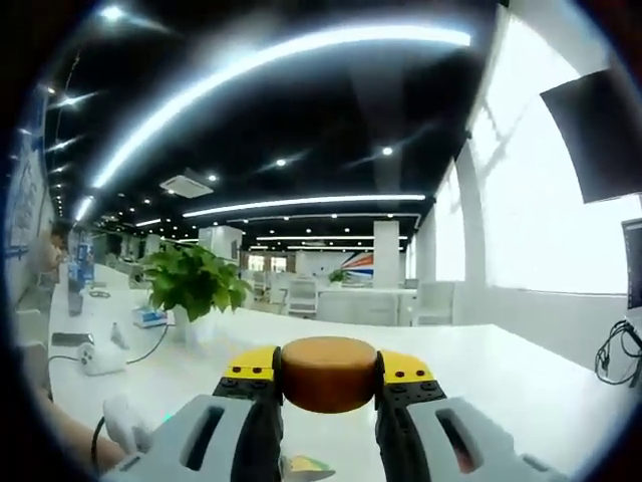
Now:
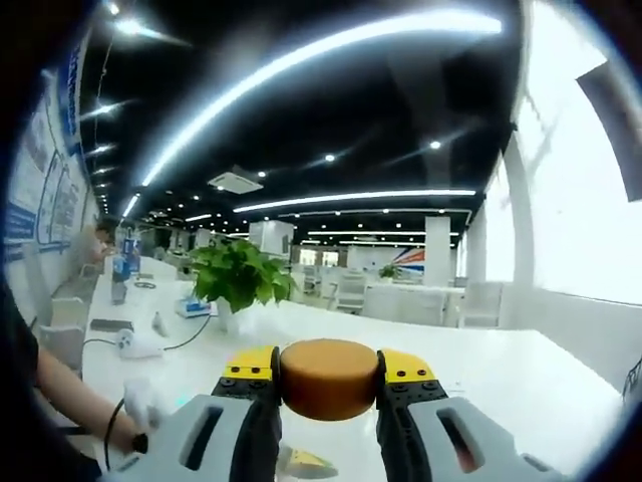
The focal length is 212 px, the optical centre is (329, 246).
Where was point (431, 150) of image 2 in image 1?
[383, 156]
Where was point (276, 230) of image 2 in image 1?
[225, 236]
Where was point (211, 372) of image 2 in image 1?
[177, 385]
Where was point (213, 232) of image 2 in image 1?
[162, 238]
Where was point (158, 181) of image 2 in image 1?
[112, 182]
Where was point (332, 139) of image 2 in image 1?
[286, 143]
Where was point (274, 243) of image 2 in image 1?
[223, 249]
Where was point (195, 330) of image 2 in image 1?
[154, 342]
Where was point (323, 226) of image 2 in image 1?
[271, 231]
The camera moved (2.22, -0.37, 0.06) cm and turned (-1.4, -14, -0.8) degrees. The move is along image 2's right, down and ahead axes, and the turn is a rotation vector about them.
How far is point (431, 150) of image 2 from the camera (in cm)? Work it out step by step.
In image 1: (383, 156)
Lens distortion: too large to triangulate
Estimated depth ≈ 265.1 cm
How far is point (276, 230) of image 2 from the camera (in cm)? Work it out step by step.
In image 1: (225, 236)
Lens distortion: too large to triangulate
Estimated depth ≈ 521.8 cm
